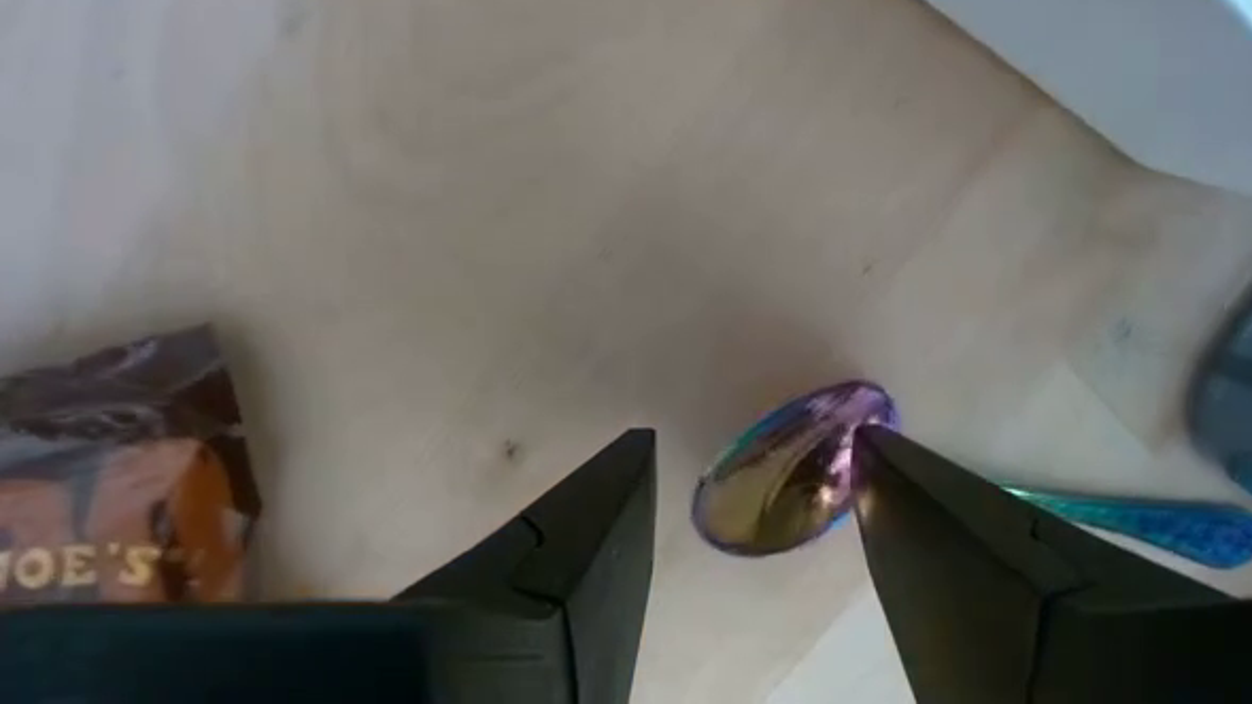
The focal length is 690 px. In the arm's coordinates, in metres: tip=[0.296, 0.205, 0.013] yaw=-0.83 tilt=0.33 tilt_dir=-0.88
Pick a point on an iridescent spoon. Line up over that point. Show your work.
Iridescent spoon: at (791, 479)
Spot straight below the gripper: (710, 400)
Error right in the picture ~ 0.007 m
Error up in the picture ~ -0.007 m
Picture right, in the arm's axes = (cos(yaw), sin(yaw)) = (cos(-0.83), sin(-0.83)) = (0.675, -0.738)
Picture up, in the arm's axes = (-sin(yaw), cos(yaw)) = (0.738, 0.675)
Move = error right * picture right + error up * picture up = 0.007 * (0.675, -0.738) + (-0.007) * (0.738, 0.675) = (0.000, -0.010) m
New position = tip + move = (0.296, 0.205) + (0.000, -0.010) = (0.296, 0.195) m
Length of the move = sqrt(0.000**2 + (-0.010)**2) = 0.010 m
Lined up to begin with (within 0.02 m)? 0.010 < 0.02, so yes
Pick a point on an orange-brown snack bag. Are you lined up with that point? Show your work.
Orange-brown snack bag: at (117, 468)
Spot straight below the gripper: (710, 400)
Error right in the picture ~ -0.080 m
Error up in the picture ~ 0.015 m (as if seen from straight overhead; perspective puts the point's pixel below the landing spot)
Picture right, in the arm's axes = (cos(yaw), sin(yaw)) = (cos(-0.83), sin(-0.83)) = (0.675, -0.738)
Picture up, in the arm's axes = (-sin(yaw), cos(yaw)) = (0.738, 0.675)
Move = error right * picture right + error up * picture up = -0.080 * (0.675, -0.738) + 0.015 * (0.738, 0.675) = (-0.043, 0.069) m
New position = tip + move = (0.296, 0.205) + (-0.043, 0.069) = (0.253, 0.274) m
Length of the move = sqrt((-0.043)**2 + 0.069**2) = 0.081 m
Lined up (within 0.02 m)? 0.081 >= 0.02, so no
